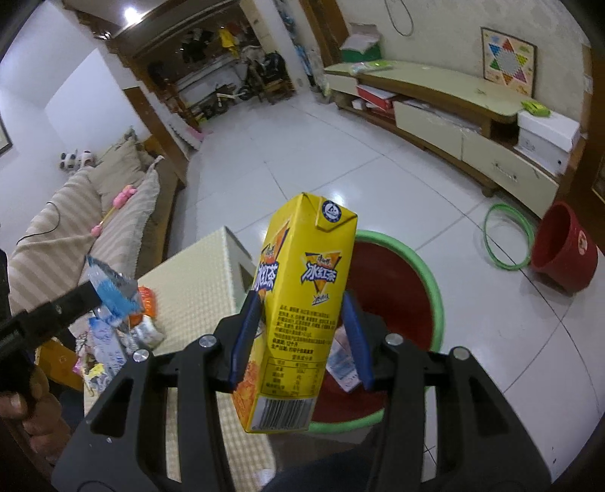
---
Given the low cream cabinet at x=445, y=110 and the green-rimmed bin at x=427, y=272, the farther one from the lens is the low cream cabinet.
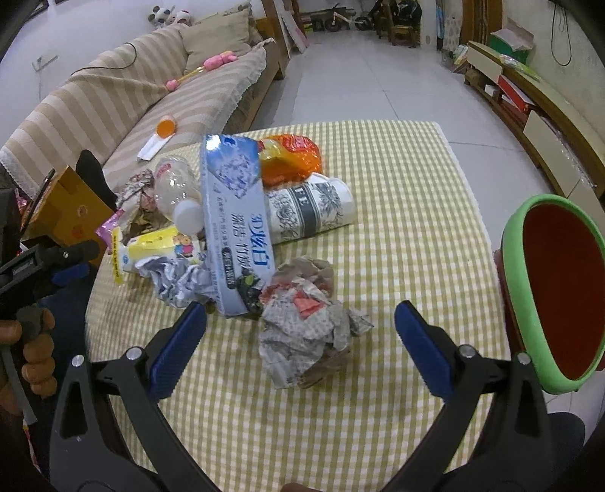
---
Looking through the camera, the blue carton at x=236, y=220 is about 174 millimetres away.
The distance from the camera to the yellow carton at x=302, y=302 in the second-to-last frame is 111 millimetres.
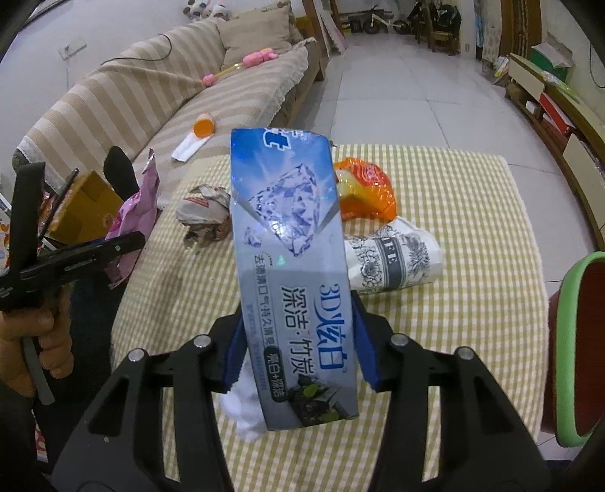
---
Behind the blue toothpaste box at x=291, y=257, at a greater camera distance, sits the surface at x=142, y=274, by 186 millimetres.
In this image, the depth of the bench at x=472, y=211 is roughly 212 millimetres.
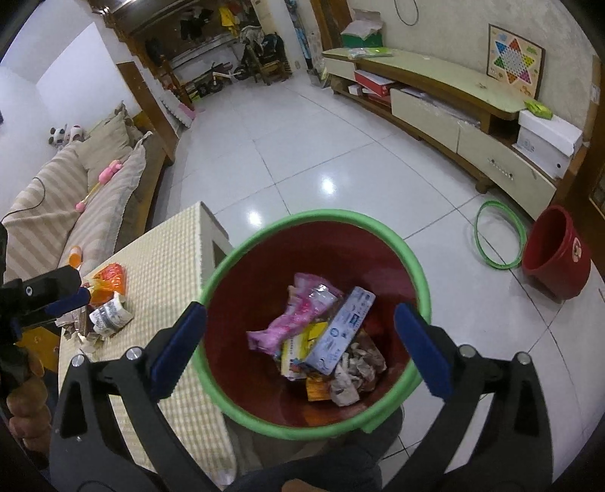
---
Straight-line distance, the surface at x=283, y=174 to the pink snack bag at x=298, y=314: 950 millimetres.
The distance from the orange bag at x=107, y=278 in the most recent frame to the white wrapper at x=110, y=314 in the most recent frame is 102 millimetres.
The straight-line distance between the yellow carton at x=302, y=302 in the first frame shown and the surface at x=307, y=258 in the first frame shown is 22 millimetres.
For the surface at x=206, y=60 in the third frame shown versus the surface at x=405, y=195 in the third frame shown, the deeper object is the surface at x=206, y=60 in the third frame shown.
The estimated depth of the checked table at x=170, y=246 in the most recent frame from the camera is 368 millimetres.
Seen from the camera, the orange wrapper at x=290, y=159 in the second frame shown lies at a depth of 253 millimetres.
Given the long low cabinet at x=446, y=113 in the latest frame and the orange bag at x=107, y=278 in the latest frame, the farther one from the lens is the long low cabinet.
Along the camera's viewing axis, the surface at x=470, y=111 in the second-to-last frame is 990 millimetres out.
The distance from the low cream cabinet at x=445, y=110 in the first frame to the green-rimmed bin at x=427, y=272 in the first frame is 983 millimetres.
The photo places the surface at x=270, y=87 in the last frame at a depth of 2379 millimetres.
